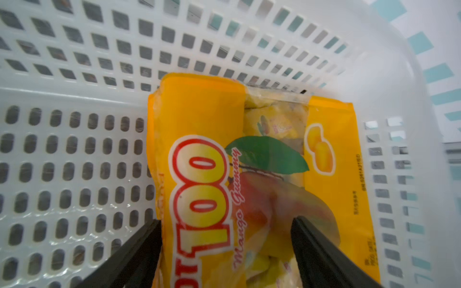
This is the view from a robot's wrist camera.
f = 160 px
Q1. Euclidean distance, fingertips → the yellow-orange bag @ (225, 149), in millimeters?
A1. 46 millimeters

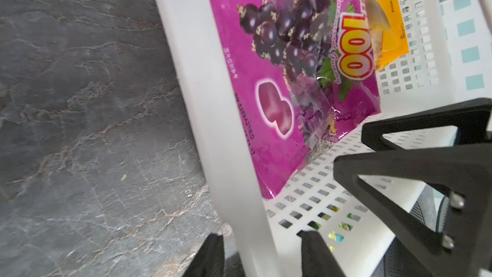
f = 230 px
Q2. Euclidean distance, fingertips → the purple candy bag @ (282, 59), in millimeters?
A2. 110 millimeters

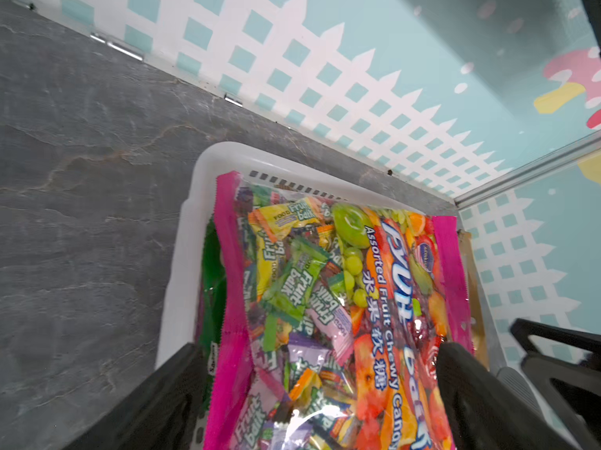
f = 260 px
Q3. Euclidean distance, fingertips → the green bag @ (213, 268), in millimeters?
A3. 122 millimeters

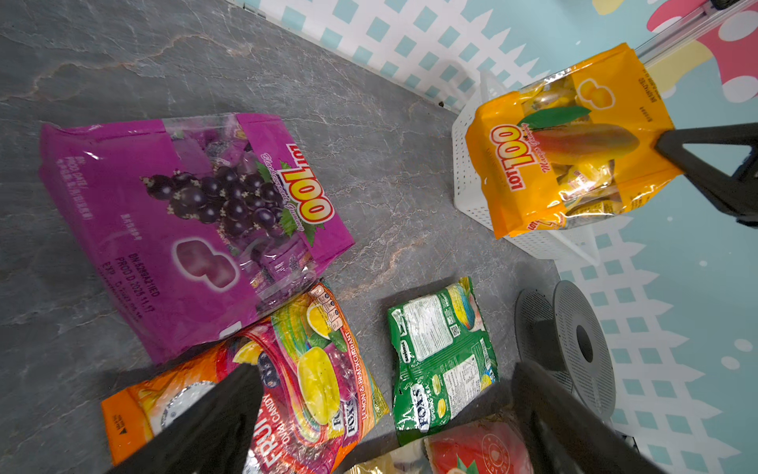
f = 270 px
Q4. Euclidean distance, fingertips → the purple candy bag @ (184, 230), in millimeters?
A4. 150 millimeters

